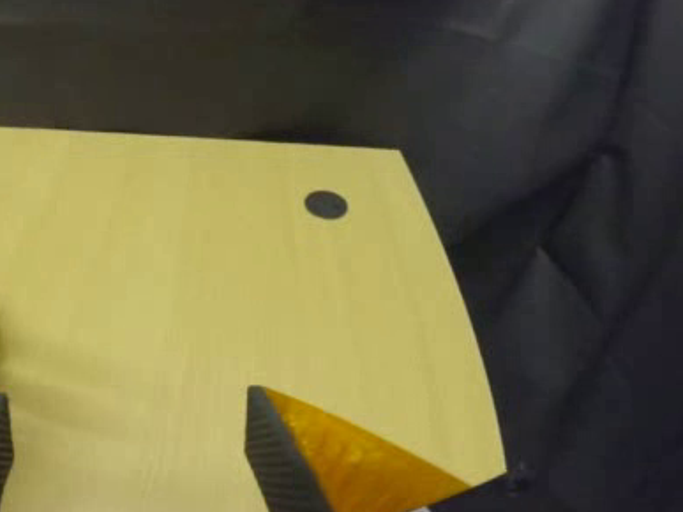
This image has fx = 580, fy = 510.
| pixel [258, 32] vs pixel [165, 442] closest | pixel [165, 442] |
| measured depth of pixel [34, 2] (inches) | 23 |
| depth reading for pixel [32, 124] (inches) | 29 |
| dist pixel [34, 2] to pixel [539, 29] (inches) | 27 |
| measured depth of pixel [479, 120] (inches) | 32 |
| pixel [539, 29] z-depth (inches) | 29 |
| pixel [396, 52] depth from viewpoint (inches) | 28 |
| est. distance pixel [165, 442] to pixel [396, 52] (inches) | 23 |
